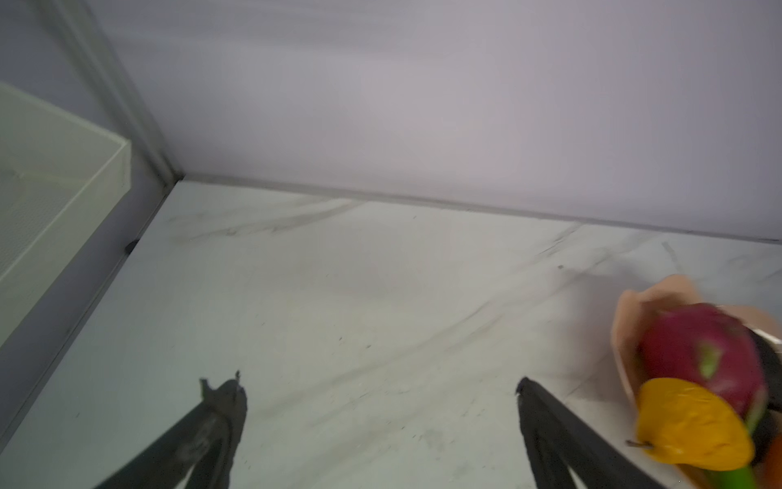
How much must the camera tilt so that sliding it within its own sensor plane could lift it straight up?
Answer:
Roughly 53°.
